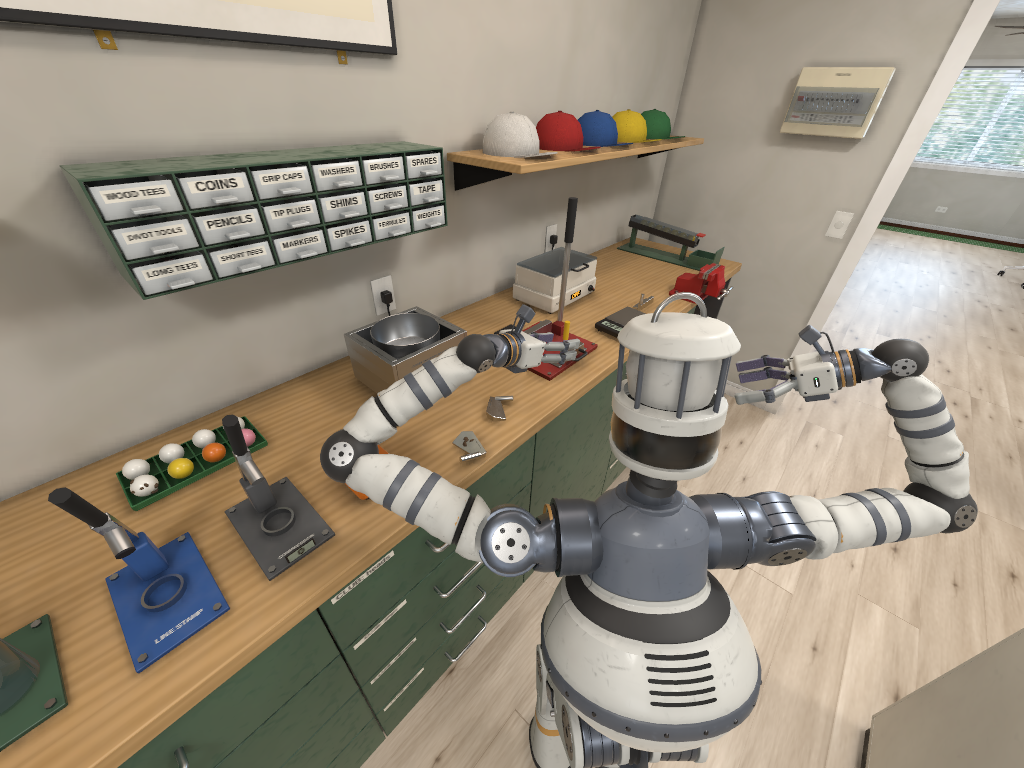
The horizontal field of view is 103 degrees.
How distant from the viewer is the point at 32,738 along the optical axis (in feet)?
1.685

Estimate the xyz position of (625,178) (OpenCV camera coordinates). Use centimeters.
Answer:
(57.8, -104.6, 205.8)

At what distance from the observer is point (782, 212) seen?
2053 millimetres

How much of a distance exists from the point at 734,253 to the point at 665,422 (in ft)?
7.284

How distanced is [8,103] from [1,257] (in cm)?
23.9

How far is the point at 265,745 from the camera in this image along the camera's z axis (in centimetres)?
74.5

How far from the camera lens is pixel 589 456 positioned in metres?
1.486

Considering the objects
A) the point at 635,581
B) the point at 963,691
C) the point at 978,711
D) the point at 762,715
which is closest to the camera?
the point at 635,581

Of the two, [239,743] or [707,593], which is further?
[239,743]

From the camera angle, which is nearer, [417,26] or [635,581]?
[635,581]

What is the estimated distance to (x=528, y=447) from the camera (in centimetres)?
106.4

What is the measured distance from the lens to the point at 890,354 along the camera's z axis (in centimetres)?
63.0

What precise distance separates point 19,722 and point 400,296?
110.5 cm

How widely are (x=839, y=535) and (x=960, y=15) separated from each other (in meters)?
2.089

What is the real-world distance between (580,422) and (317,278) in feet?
2.831

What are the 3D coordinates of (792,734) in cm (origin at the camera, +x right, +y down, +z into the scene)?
(86.5, 108.1, 124.6)

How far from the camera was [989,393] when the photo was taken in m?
2.745

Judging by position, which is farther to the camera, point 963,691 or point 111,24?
point 963,691

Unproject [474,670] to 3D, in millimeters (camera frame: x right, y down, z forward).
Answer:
(-126, 963, 1359)

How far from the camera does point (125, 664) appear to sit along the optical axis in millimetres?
581

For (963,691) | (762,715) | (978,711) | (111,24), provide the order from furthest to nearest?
(762,715), (963,691), (978,711), (111,24)

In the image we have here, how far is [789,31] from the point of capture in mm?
1765

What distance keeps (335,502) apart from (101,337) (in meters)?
0.572
